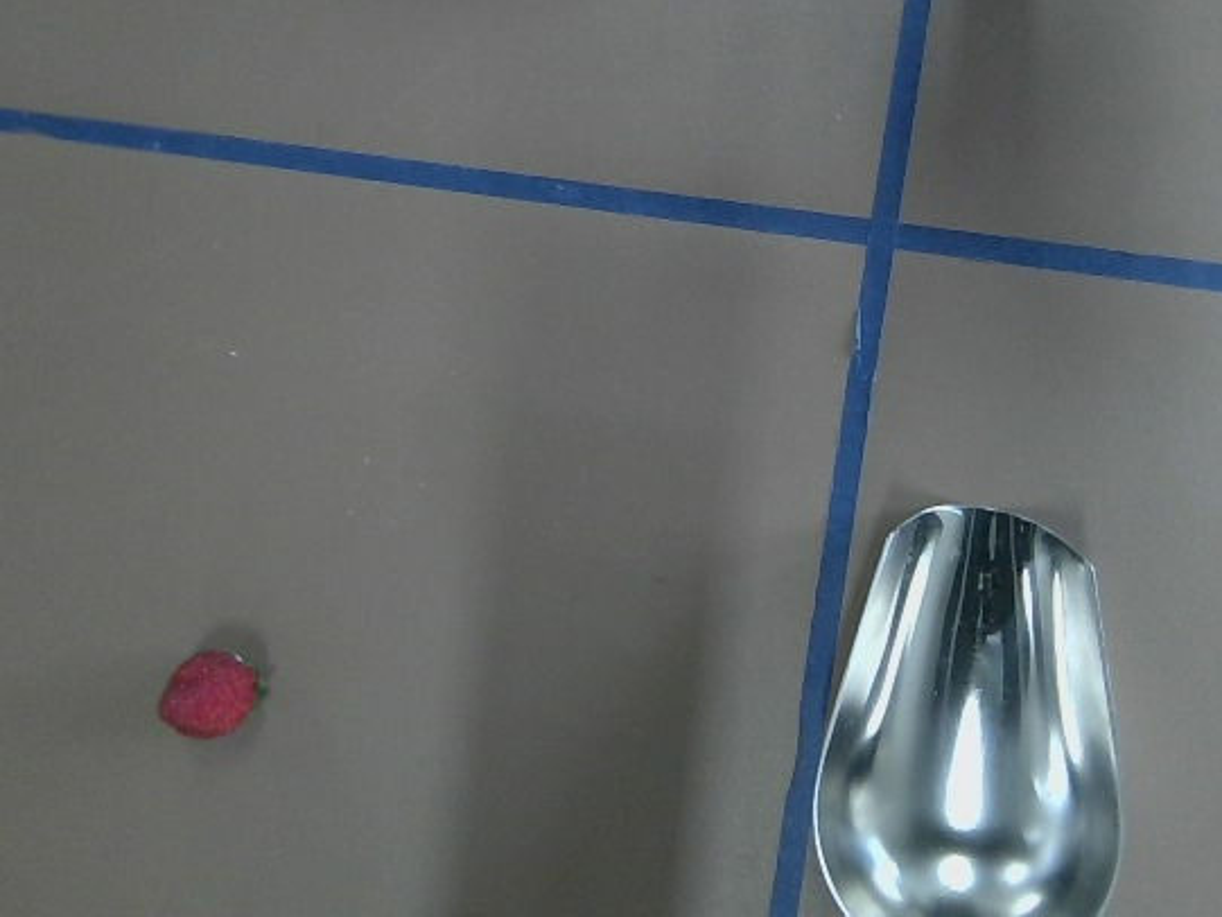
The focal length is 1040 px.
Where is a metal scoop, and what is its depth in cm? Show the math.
Pixel: (965, 798)
Edges: (834, 711), (1110, 711)
Span in the image = 1110 - 834 = 276 px
Physical span ≈ 9.2 cm
Distance from the camera = focal length × physical span / span in the image = 1040 × 9.2 / 276 = 34.7 cm
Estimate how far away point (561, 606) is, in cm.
38.7
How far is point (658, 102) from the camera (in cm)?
39.5
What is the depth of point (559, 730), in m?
0.38
